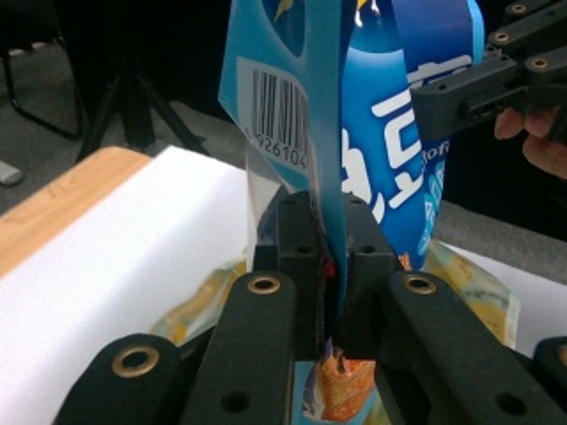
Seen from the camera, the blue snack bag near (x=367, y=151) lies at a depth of 0.139 m.
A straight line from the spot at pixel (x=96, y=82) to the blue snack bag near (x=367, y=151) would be 1.393 m long.
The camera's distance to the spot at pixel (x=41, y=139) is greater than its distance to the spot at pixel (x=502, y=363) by 1.449 m.
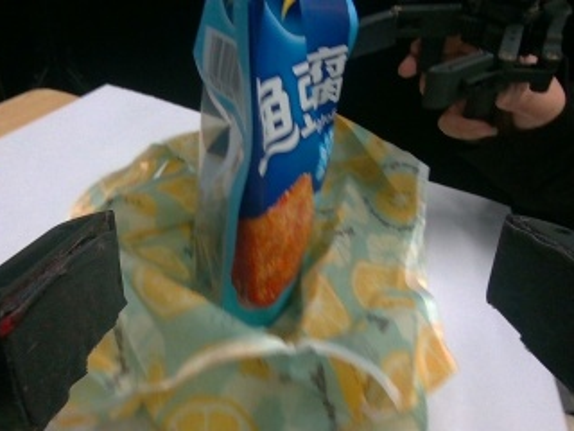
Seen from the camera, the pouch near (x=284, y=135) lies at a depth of 0.187 m.
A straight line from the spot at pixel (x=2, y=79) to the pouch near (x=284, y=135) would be 1.433 m long.
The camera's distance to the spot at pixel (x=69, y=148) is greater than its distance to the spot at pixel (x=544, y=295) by 0.292 m.
